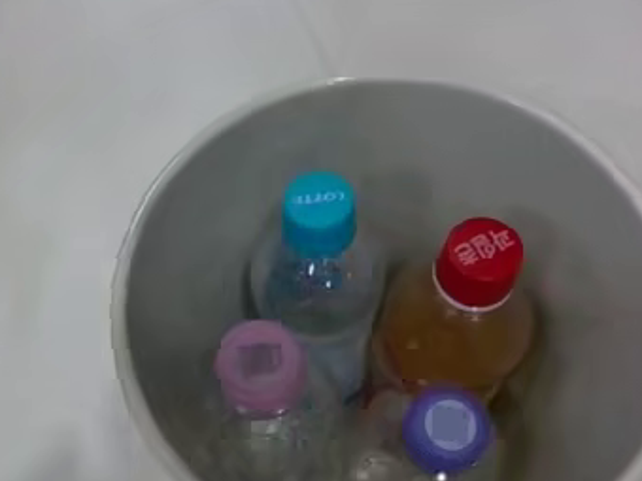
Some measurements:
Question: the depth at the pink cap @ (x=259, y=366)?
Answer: 10.8 inches

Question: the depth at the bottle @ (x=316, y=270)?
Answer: 12.6 inches

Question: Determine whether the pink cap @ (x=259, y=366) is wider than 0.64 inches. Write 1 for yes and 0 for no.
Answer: 1

